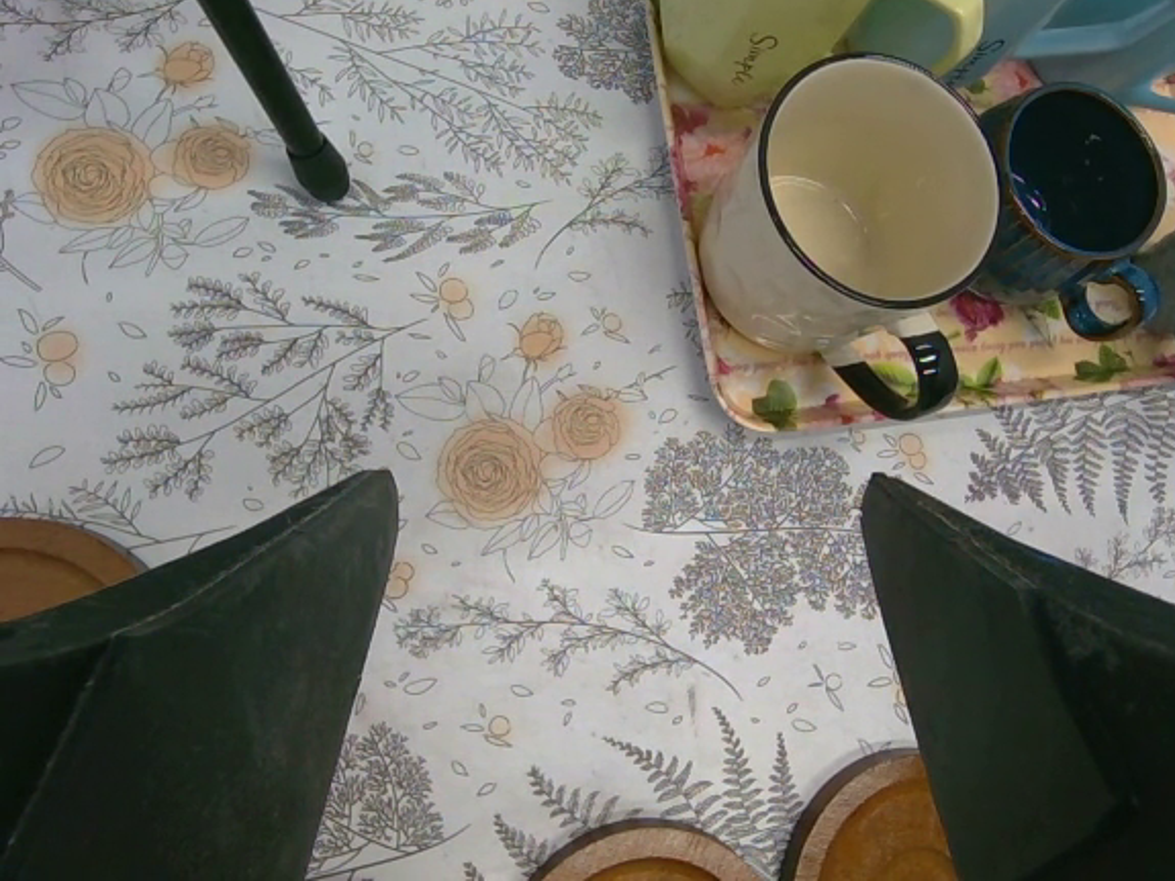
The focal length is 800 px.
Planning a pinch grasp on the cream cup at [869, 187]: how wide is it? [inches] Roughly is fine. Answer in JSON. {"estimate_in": 3}
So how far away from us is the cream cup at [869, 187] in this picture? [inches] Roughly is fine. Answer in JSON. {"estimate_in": 13}
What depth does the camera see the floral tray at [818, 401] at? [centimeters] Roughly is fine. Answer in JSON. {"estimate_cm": 34}
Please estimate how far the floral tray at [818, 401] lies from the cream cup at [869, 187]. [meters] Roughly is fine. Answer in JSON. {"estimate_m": 0.09}
